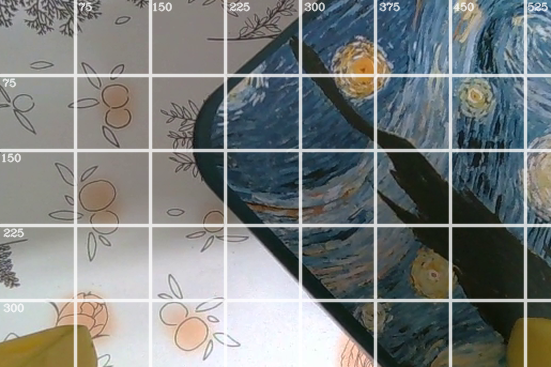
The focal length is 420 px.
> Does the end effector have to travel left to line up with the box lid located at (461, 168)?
No
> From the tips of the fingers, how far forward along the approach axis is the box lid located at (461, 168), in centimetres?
1.6 cm
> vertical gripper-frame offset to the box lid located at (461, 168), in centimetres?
3.6 cm up
